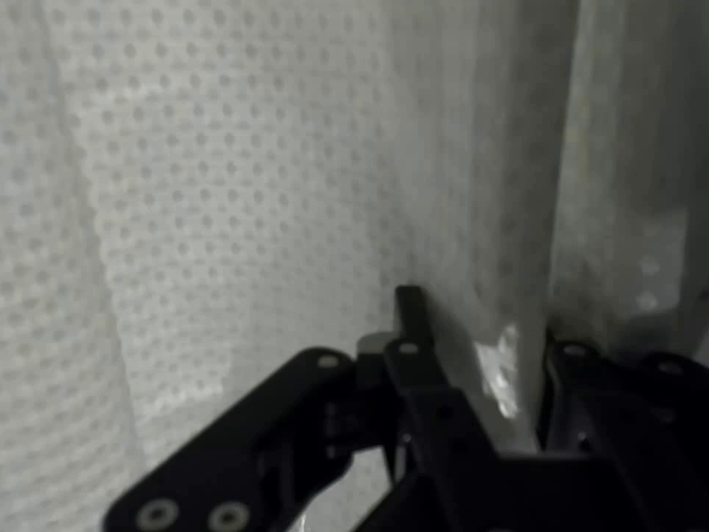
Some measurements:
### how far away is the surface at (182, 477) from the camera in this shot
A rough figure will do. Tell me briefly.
In this image, the depth of the surface at (182, 477) is roughly 9 cm.

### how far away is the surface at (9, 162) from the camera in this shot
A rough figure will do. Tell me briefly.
In this image, the depth of the surface at (9, 162) is roughly 15 cm.

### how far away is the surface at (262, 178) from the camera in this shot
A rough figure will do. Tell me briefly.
In this image, the depth of the surface at (262, 178) is roughly 17 cm.

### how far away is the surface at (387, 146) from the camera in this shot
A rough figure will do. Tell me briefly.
In this image, the depth of the surface at (387, 146) is roughly 17 cm.

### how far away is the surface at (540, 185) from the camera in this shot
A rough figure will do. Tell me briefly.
In this image, the depth of the surface at (540, 185) is roughly 13 cm.

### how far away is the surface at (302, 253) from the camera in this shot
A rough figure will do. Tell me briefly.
In this image, the depth of the surface at (302, 253) is roughly 18 cm.

